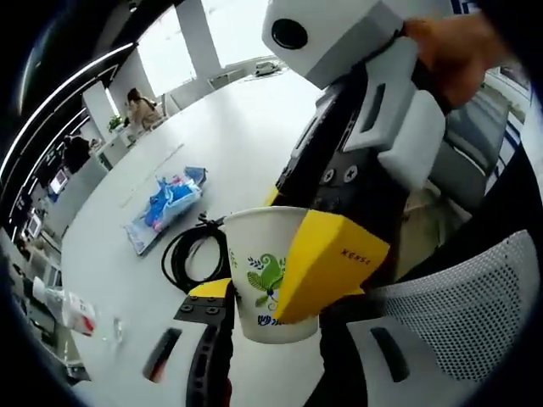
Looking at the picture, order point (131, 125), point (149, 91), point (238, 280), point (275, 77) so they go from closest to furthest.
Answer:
point (238, 280), point (275, 77), point (131, 125), point (149, 91)

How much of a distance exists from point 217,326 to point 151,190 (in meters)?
0.446

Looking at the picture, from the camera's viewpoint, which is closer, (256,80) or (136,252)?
(136,252)

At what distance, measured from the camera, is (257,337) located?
0.276ft

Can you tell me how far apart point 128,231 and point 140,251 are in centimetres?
6.7

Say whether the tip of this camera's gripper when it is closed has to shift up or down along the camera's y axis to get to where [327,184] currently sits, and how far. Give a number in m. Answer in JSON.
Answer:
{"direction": "up", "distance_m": 0.056}

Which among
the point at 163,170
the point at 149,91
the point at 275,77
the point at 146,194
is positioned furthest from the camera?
the point at 149,91

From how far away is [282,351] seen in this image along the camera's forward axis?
5.27 inches

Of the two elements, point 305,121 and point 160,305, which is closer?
point 160,305

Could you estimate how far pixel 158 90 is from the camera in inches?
114.35

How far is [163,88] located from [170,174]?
4.190 m

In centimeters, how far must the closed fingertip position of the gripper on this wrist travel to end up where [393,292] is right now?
14.5

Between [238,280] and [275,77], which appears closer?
[238,280]

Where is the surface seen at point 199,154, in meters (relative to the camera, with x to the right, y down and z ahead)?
(-0.203, -0.125, 0.433)

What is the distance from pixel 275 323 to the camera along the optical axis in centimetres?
8.3

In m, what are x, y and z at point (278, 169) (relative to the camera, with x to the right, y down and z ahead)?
(0.004, -0.059, 0.320)

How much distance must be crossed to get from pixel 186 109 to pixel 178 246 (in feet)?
3.600

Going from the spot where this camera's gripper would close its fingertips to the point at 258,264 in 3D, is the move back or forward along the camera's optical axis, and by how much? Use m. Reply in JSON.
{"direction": "back", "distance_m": 0.032}

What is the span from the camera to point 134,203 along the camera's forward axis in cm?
36.5

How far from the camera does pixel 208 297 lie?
0.082 metres

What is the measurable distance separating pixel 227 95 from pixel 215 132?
58.3cm

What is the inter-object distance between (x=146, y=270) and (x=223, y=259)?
0.519 feet

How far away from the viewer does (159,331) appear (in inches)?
6.07

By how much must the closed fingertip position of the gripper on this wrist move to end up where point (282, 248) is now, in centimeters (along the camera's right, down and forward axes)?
(0.5, -2.5, -3.1)

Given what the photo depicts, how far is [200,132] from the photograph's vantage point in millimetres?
552

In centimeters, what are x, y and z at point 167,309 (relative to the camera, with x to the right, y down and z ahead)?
(-14.9, 14.7, 17.9)

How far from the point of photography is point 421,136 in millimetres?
35
